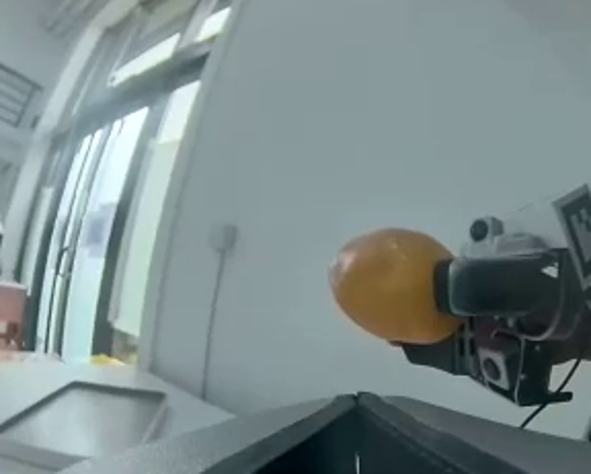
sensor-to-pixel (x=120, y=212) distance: 216.1 centimetres
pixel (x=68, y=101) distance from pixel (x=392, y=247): 582.9 centimetres
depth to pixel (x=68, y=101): 418.4 centimetres
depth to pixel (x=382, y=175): 82.9 centimetres
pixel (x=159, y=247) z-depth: 127.5 centimetres
